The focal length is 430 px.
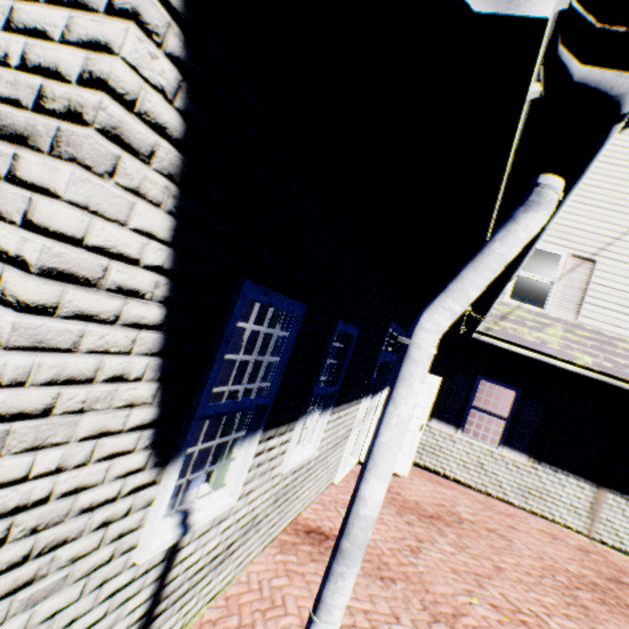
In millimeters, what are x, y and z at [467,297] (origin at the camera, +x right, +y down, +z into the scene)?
(548, -58, 1471)

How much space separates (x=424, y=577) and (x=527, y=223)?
5144 millimetres

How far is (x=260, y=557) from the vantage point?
15.0 feet

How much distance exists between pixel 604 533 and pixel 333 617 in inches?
414

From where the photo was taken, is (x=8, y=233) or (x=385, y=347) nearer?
(x=8, y=233)

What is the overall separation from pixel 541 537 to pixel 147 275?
30.3 ft

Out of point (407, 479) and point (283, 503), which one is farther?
point (407, 479)

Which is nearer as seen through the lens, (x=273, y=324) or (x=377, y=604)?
(x=273, y=324)

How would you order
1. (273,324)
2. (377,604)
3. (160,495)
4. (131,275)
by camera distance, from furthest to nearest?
(377,604) > (273,324) > (160,495) > (131,275)

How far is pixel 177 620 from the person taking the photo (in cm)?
315

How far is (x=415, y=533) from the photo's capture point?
20.8 ft

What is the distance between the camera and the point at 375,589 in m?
4.56

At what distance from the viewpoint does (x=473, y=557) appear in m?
6.11

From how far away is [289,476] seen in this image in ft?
15.2

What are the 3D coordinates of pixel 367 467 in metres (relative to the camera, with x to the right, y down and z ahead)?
(0.19, 0.54, 1.50)

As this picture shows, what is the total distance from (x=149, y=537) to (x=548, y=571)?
6.81m

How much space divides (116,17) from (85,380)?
1.21m

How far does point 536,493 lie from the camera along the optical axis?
9423mm

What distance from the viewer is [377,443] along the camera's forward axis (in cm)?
150

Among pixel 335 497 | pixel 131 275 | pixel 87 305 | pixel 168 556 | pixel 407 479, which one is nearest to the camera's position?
pixel 87 305

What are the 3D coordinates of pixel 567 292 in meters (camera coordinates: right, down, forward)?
(6.08, -0.52, 9.70)

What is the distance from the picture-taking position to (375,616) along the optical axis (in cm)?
410

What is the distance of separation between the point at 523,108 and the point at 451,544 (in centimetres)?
678
